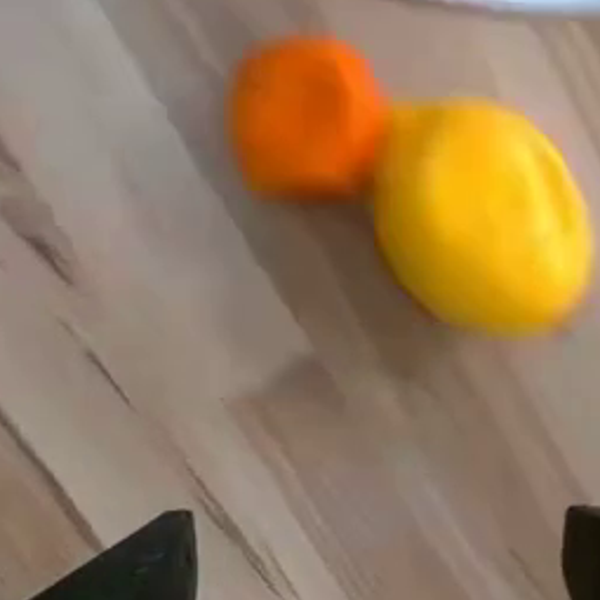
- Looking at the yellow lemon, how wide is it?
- 55 mm
